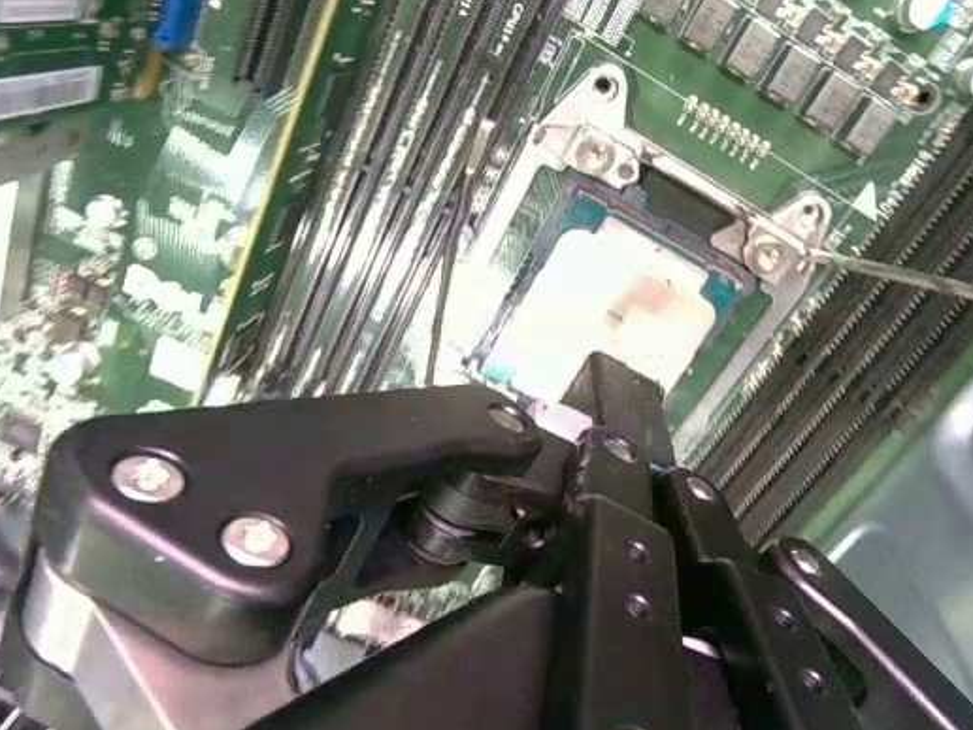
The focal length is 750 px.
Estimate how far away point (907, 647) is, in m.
0.113
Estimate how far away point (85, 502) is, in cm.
6.5
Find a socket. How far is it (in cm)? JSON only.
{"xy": [591, 151], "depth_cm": 16.8}
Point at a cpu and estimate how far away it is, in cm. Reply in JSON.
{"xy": [600, 304], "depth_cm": 18.2}
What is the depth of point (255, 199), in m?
0.181
